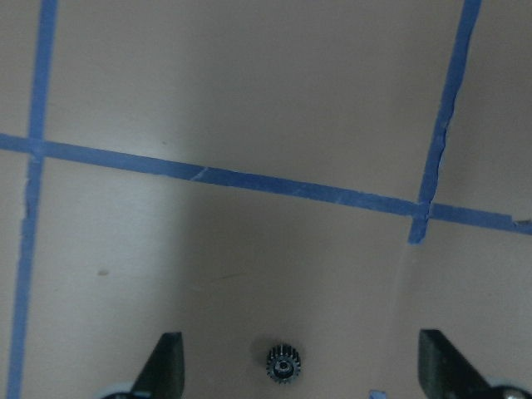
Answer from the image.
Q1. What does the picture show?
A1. A plain surface marked with lines of blue tape, with a small dark gear-like part lying between two dark gripper fingers at the bottom edge.

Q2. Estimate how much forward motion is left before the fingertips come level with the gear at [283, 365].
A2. Measured along the approach axis, the fingertips are short of the gear at [283, 365] by 0.078m.

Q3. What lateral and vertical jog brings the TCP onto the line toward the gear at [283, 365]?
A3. Lining the jaws up with the gear at [283, 365] requires a translation of 0.003m to the left and 0.055m down.

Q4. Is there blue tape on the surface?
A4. Yes, strips of blue tape cross the surface.

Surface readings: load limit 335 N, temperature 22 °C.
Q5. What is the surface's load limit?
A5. 335 N

